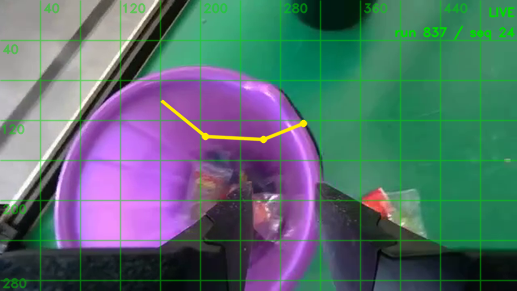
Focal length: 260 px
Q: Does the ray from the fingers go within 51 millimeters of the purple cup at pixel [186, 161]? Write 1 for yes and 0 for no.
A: 0
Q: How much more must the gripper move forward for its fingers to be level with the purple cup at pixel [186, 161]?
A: 160 millimeters
